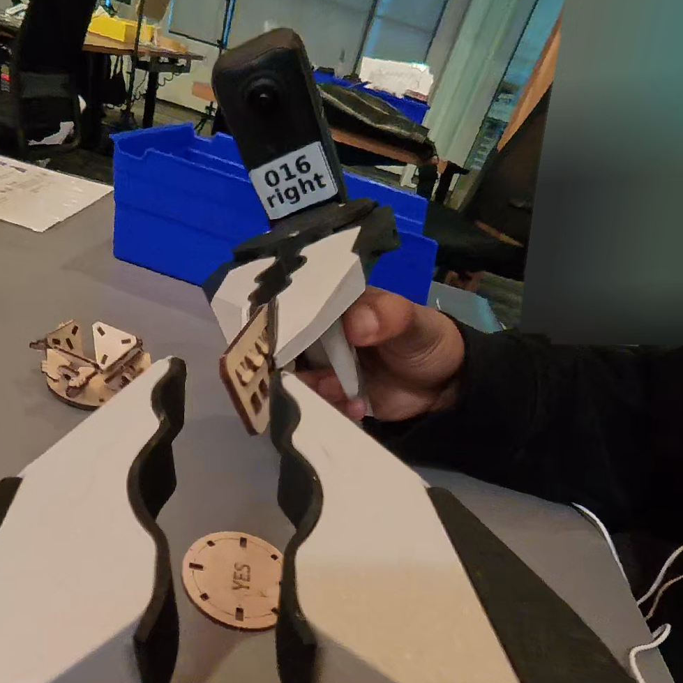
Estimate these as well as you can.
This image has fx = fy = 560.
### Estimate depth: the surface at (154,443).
0.098 m

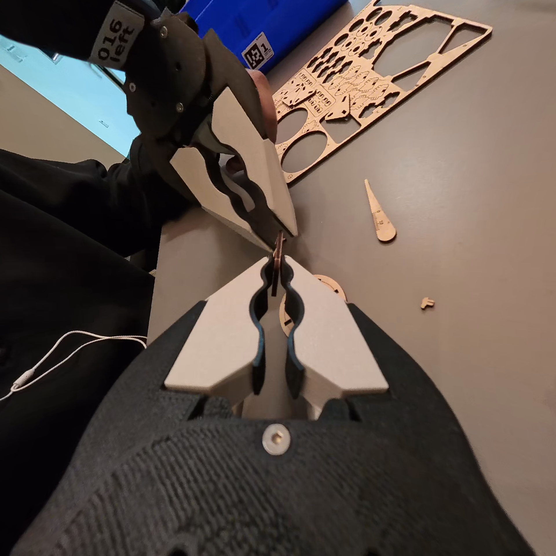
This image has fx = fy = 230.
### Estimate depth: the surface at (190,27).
0.150 m

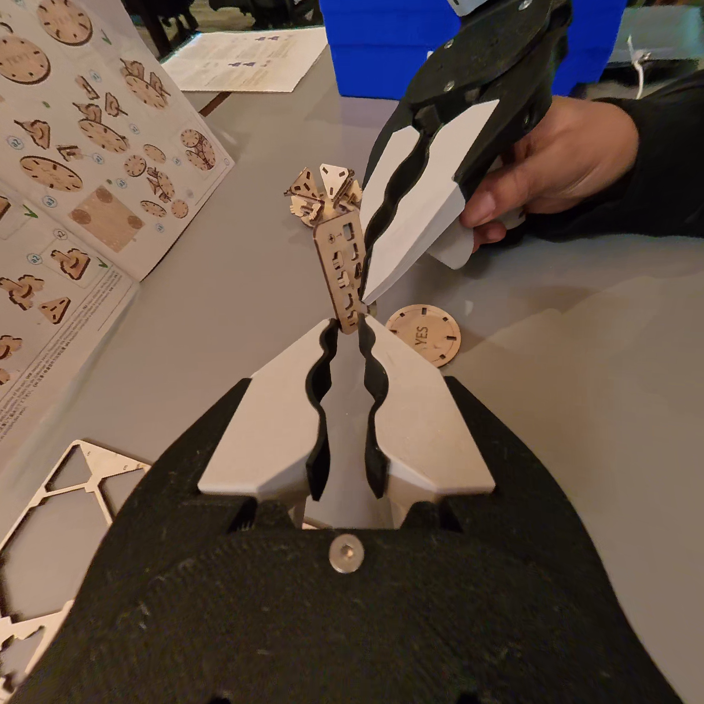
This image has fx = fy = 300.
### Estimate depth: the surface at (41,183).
0.210 m

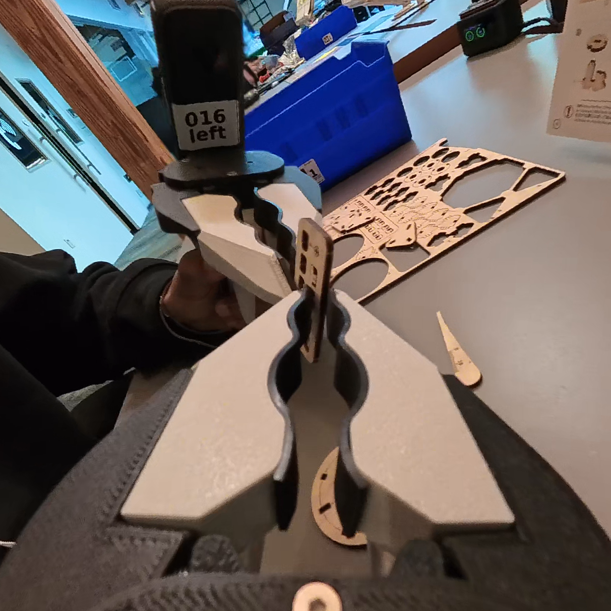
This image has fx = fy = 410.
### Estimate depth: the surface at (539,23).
0.554 m

